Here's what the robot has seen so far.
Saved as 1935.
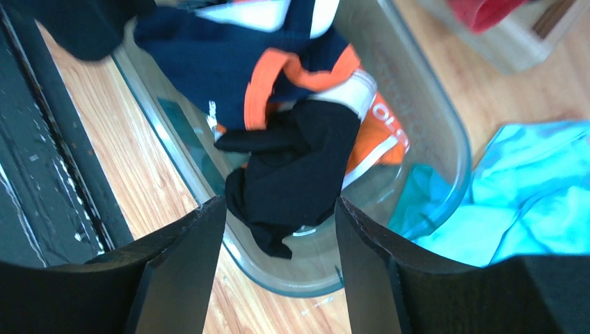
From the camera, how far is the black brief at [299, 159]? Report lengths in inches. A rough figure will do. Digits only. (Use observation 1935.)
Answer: 10
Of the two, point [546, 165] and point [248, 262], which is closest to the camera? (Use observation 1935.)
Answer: point [248, 262]
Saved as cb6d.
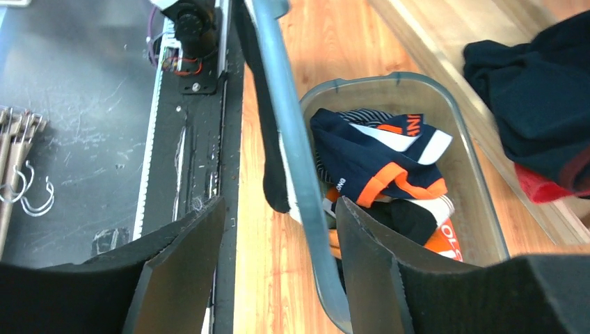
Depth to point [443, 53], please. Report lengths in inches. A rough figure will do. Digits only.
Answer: 22
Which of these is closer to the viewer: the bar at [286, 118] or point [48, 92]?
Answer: bar at [286, 118]
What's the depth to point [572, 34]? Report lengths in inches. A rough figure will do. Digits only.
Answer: 19
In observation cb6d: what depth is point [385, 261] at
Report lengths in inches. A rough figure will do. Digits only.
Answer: 3
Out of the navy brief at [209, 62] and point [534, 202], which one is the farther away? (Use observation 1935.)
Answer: point [534, 202]
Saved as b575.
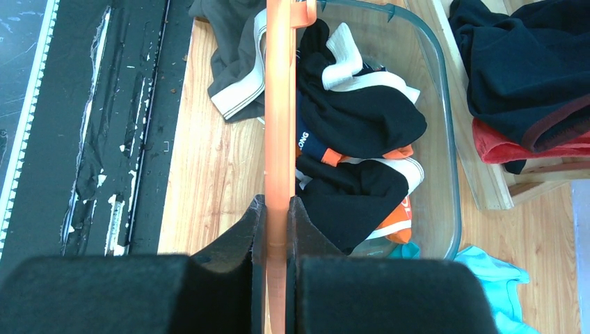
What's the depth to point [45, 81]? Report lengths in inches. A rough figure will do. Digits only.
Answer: 14
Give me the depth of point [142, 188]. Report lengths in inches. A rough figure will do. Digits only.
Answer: 15
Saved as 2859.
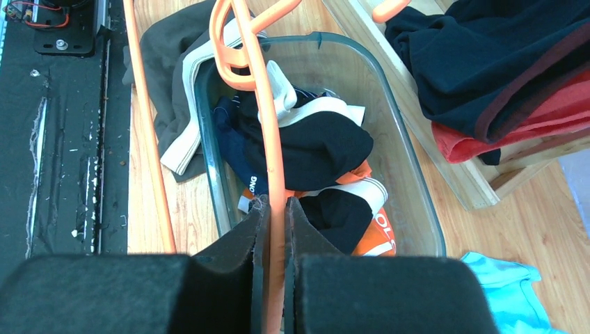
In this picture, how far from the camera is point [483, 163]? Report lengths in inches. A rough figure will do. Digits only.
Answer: 19
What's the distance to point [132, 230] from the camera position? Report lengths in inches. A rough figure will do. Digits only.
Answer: 14
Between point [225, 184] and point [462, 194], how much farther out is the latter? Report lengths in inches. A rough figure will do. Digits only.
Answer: 4
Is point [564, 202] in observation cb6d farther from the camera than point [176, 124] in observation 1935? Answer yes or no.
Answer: yes
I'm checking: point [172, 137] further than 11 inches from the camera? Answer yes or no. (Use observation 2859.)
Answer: yes
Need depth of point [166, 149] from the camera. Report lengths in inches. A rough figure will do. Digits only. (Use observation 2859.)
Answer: 15
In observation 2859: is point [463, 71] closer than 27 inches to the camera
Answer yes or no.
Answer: yes
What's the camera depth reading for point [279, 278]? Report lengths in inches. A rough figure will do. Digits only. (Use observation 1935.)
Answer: 11
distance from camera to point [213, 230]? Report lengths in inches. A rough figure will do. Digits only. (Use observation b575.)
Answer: 15
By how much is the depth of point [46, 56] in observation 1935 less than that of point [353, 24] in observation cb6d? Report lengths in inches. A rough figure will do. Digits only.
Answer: 10
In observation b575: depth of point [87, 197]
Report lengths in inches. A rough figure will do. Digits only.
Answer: 14
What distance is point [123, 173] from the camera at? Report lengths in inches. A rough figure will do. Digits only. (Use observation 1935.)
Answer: 14
